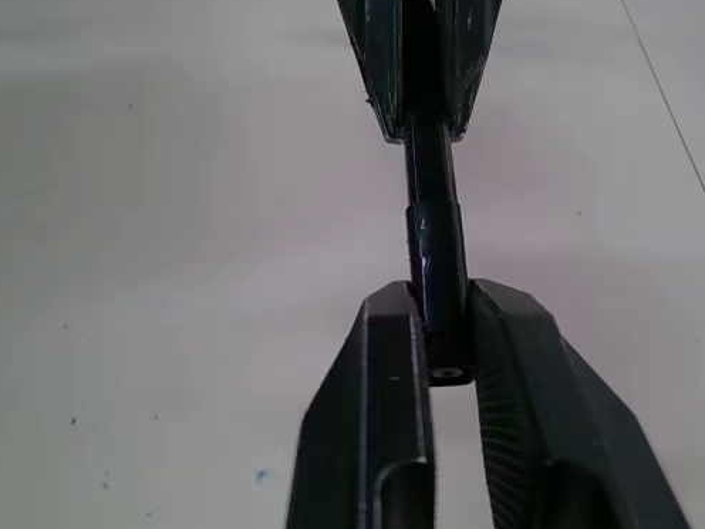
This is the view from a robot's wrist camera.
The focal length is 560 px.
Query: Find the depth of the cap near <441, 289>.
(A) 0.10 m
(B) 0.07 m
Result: (A)
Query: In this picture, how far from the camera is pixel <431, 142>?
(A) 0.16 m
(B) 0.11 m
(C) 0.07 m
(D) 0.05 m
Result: (B)
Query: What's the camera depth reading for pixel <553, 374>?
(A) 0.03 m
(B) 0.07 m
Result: (B)
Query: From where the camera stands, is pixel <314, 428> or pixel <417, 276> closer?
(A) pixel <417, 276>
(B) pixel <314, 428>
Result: (B)
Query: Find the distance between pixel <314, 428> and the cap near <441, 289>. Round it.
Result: 0.04 m.
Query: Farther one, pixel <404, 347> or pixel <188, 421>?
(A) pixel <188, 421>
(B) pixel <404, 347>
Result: (A)
